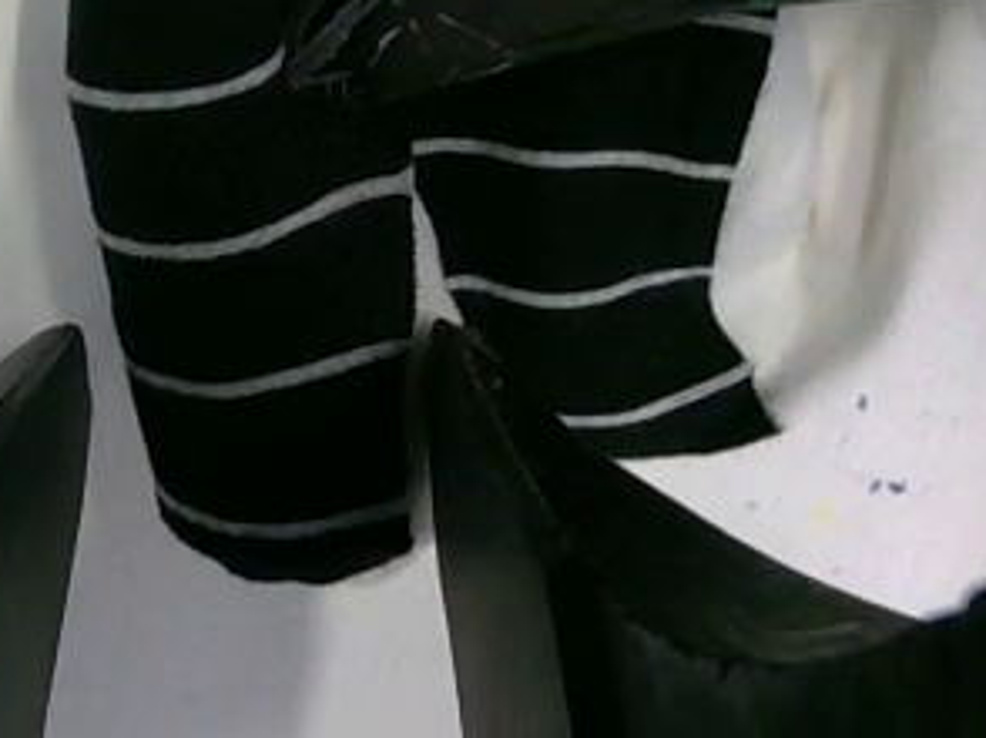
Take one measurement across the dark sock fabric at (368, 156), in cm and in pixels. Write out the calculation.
True span ≈ 7.8 cm
Edges: (94, 213), (760, 75)
Span in the image = √((760 - 94)² + (213 - 75)²) = 680 px
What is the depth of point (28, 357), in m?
0.136
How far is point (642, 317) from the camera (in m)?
0.160
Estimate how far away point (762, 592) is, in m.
0.076
